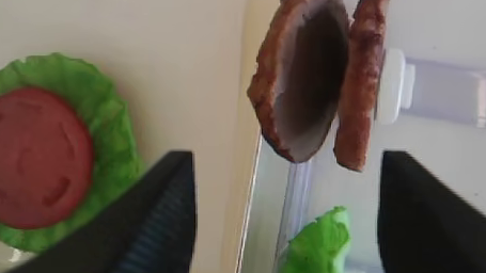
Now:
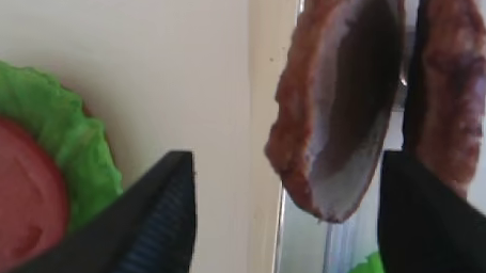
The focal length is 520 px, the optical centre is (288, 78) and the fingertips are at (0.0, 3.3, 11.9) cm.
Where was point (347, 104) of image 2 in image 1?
[302, 74]
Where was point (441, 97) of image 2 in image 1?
[354, 55]
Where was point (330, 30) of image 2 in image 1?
[293, 18]
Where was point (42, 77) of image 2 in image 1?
[88, 66]
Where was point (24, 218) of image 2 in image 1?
[57, 171]
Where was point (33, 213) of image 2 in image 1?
[65, 168]
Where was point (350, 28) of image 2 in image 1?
[306, 22]
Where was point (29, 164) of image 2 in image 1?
[69, 128]
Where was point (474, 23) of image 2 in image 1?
[378, 18]
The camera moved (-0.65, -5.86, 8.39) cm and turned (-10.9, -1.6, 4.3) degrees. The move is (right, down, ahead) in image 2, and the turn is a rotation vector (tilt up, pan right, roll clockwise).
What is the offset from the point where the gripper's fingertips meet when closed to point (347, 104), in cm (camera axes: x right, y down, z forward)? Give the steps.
Same point in image 1: (302, 74)
Lens distortion: small
Without the rotation = (302, 74) rotated by (10.9, 1.6, -4.3) degrees = (313, -28)
Disparity in y = -28 − 104 = -132 px
Pixels from centre = -28 − 78 = -106 px
Depth = (focal length × move down − pixels from centre × move ahead) ÷ disparity = (520 × (-5.86) − (-106) × 8.39) ÷ (-132) = (-3047.2 − (-889.34)) ÷ (-132) = -2157.86 ÷ (-132) = 16.3 cm
Right of the camera = (x − centre x) × depth ÷ focal length = (347 − 288) × 16.3 ÷ 520 = 1.8 cm
Down from the camera = (y − centre y) × depth ÷ focal length = (104 − 78) × 16.3 ÷ 520 = 0.8 cm
Offset = (right, down, depth) − fingertips = (1.8, 0.8, 16.3) − (0.0, 3.3, 11.9) = (1.8, -2.5, 4.4) cm
Would closing now pinch that exact spot? no
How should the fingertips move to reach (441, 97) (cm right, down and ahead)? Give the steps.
Same point in image 1: (354, 55)
Lens distortion: small
Without the rotation = (354, 55) rotated by (10.9, 1.6, -4.3) degrees = (365, -52)
Disparity in y = -52 − 97 = -149 px
Pixels from centre = -52 − 78 = -130 px
Depth = (focal length × move down − pixels from centre × move ahead) ÷ disparity = (520 × (-5.86) − (-130) × 8.39) ÷ (-149) = (-3047.2 − (-1090.7)) ÷ (-149) = -1956.5 ÷ (-149) = 13.1 cm
Right of the camera = (x − centre x) × depth ÷ focal length = (441 − 288) × 13.1 ÷ 520 = 3.9 cm
Down from the camera = (y − centre y) × depth ÷ focal length = (97 − 78) × 13.1 ÷ 520 = 0.5 cm
Offset = (right, down, depth) − fingertips = (3.9, 0.5, 13.1) − (0.0, 3.3, 11.9) = (3.9, -2.8, 1.2) cm
Would closing now pinch that exact spot? no
